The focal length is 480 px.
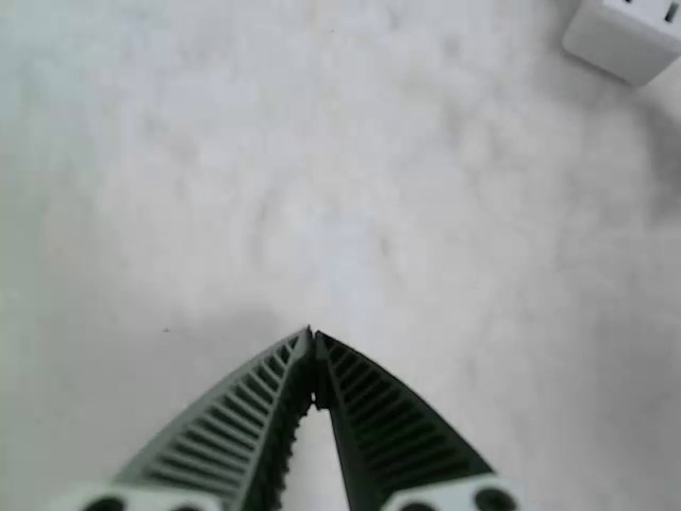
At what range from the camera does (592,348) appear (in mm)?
123

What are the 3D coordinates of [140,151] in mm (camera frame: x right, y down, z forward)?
(-50, -26, 129)

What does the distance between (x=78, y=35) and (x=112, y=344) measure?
8.4cm

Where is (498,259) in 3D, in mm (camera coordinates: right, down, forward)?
(44, 2, 125)

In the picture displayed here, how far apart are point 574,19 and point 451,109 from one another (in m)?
0.04

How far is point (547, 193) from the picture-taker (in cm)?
12.6

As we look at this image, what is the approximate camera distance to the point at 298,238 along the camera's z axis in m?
0.13

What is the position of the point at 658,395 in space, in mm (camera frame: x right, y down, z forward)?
(83, 37, 122)

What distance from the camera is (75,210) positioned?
0.13 metres

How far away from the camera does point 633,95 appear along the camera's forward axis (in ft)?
0.42

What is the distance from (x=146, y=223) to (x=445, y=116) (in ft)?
0.27

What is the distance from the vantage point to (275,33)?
0.428ft

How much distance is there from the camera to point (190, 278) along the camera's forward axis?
0.413 feet

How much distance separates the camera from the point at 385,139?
0.419 feet

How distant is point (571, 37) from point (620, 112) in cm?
2.3

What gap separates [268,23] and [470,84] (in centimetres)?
5.6

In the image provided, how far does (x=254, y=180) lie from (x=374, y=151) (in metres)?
0.03

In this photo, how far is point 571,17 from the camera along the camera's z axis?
0.13 metres
